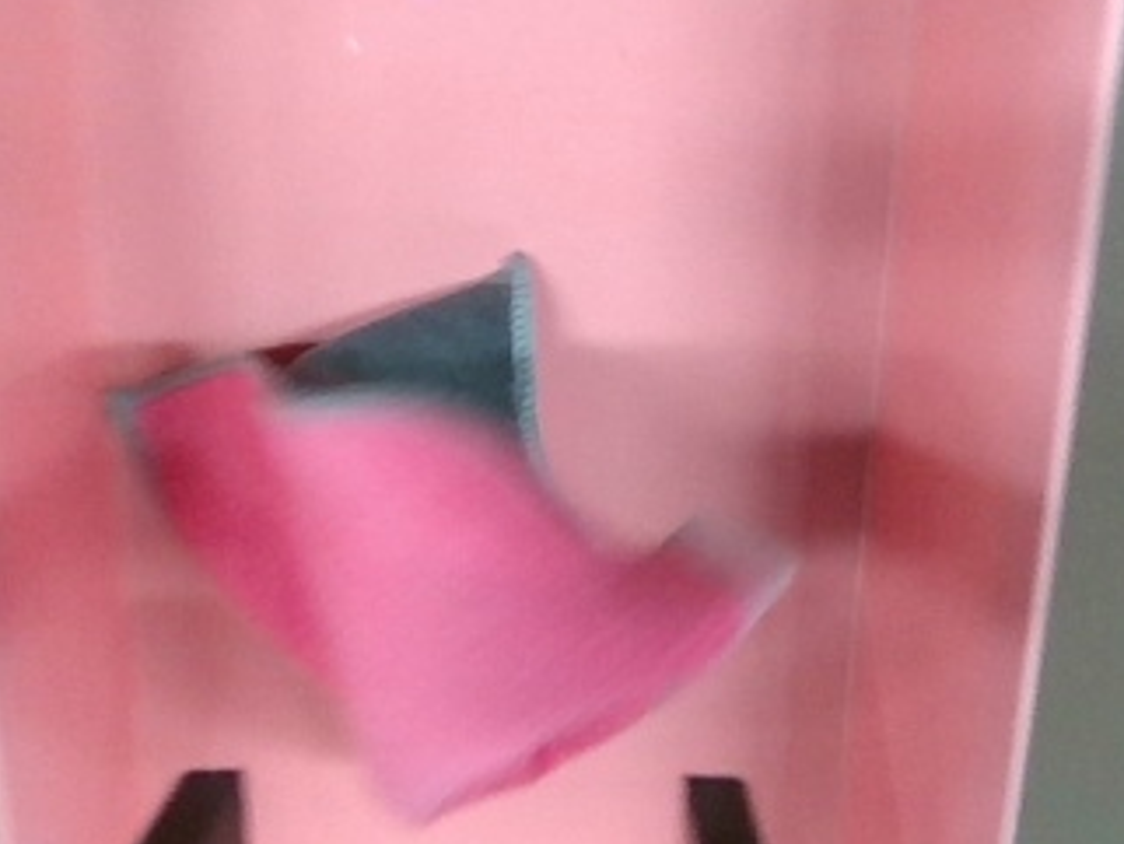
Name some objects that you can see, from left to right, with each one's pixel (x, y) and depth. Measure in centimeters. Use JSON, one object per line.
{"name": "pink cloth", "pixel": [407, 551], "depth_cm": 31.9}
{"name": "dark gray cloth", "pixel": [470, 348], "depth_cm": 36.5}

